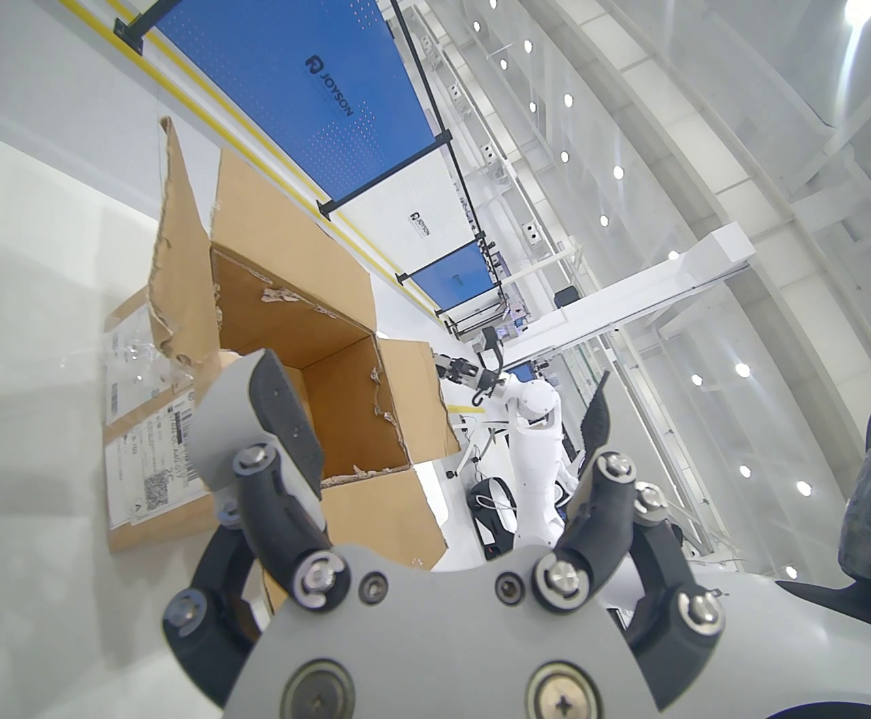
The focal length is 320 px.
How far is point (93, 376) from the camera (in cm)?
29.4
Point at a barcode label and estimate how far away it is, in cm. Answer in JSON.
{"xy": [158, 483], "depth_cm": 25.0}
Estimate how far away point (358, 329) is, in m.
0.543
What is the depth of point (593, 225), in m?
7.711
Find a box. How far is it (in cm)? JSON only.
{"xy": [270, 280], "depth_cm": 37.1}
